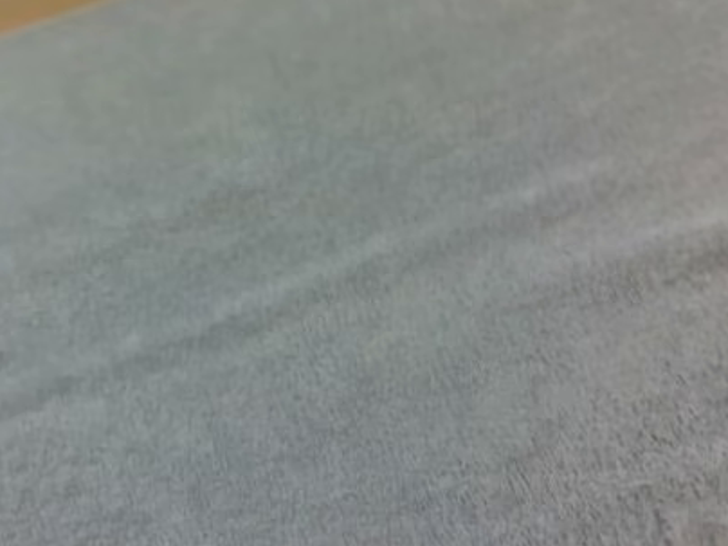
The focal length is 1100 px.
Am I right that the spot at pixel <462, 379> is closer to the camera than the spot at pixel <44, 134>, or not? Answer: Yes
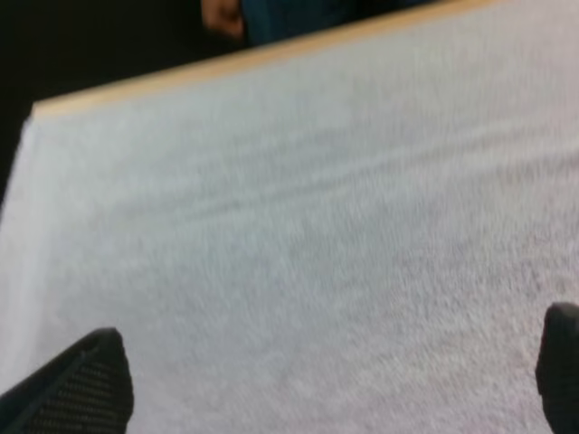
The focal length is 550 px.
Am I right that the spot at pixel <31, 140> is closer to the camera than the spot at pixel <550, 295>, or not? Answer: No
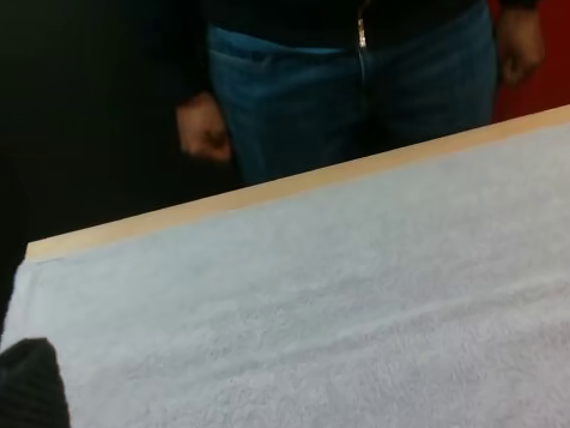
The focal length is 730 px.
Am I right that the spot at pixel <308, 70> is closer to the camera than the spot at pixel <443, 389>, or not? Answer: No
